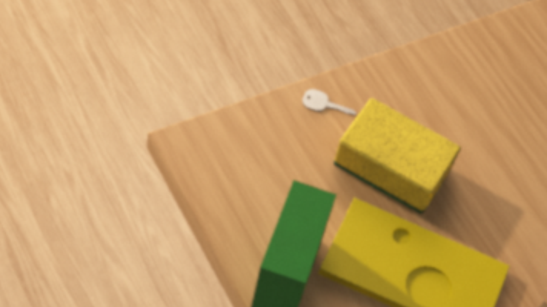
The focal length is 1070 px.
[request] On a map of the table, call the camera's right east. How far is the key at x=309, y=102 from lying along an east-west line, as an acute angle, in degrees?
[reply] around 18 degrees
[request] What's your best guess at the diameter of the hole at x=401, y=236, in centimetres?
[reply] around 1.8cm
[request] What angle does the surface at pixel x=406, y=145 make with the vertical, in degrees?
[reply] around 90 degrees
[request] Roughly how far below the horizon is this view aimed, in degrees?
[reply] around 55 degrees
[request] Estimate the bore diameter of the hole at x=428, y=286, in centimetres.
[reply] around 4.3cm
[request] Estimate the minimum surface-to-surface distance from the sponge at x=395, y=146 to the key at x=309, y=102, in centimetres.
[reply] around 1.1cm
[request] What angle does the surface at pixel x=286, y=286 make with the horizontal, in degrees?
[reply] around 90 degrees
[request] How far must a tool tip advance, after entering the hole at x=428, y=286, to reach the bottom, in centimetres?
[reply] around 0.4cm
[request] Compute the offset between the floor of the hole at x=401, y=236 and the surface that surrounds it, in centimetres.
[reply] around 0.5cm
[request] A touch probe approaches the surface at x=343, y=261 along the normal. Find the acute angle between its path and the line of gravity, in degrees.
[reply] around 0 degrees
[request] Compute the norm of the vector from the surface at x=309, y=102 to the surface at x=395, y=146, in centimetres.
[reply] around 11.2cm
